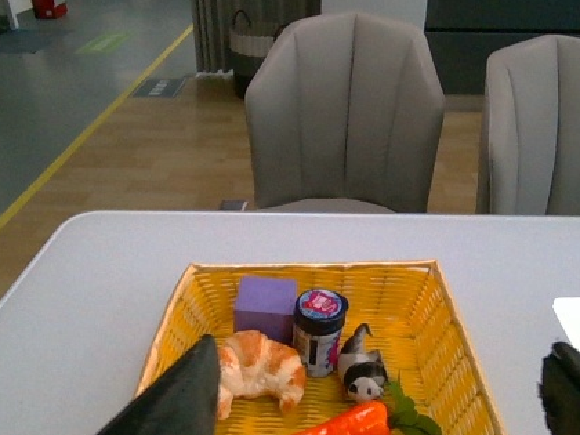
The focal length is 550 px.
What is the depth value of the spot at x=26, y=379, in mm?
It's about 556mm away.
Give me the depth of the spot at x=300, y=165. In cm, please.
It's about 126.6cm away.
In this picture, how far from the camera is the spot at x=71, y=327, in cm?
It's 62.5cm away.
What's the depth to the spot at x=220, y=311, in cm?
The camera is 59.0cm from the spot at x=220, y=311.
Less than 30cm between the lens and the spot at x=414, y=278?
no
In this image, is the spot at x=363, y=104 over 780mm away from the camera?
yes
